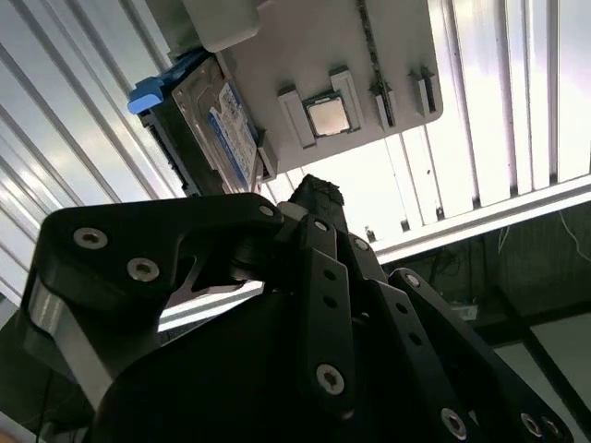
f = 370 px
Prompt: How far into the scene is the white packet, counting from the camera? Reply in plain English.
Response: I can't see the white packet here.

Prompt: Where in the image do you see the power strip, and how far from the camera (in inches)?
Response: I don't see the power strip anywhere in the frame.

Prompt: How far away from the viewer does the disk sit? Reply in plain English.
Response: The disk lies at roughly 9.2 inches from the camera.

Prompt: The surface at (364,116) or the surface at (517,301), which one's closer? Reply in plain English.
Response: Comparing the surface at (517,301) with the surface at (364,116), the nearer to the camera is the surface at (364,116).

